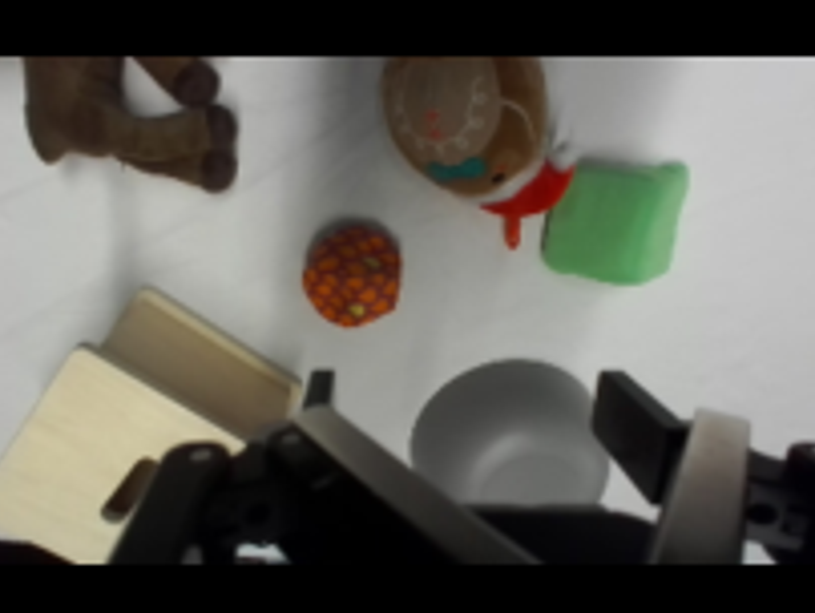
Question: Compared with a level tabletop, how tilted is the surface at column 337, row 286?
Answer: Around 31 deg.

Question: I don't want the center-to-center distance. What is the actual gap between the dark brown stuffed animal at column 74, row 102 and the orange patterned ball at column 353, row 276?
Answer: Around 7.2cm.

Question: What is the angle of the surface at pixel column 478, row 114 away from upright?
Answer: Around 82 deg.

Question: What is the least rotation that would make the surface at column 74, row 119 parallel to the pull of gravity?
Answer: Around 82 deg.

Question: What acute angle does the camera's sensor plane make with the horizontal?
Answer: Around 22 deg.

